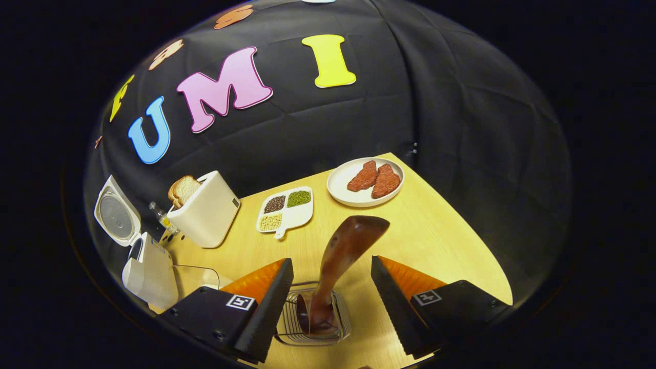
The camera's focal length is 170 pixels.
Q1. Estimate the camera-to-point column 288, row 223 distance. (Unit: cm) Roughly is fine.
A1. 35 centimeters.

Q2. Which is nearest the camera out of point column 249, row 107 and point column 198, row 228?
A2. Point column 198, row 228.

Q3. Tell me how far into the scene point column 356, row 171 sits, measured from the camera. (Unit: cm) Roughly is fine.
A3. 46 centimeters.

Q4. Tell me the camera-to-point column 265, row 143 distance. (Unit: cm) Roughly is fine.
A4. 55 centimeters.

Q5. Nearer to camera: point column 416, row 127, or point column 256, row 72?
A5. Point column 256, row 72.

